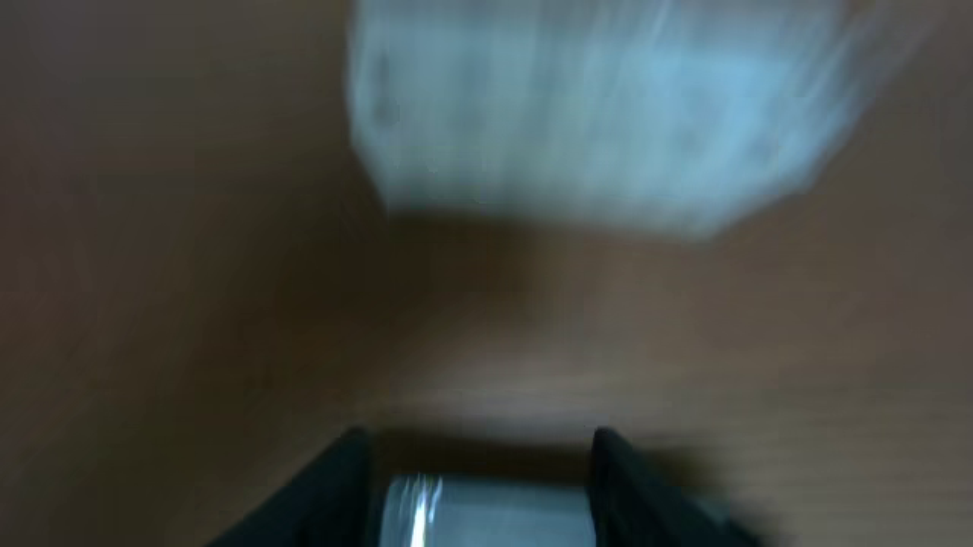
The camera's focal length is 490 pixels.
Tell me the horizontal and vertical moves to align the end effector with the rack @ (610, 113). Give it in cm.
5.4 cm to the right, 4.3 cm up
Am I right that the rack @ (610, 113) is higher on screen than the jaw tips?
yes
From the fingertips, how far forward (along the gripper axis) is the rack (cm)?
15.6 cm
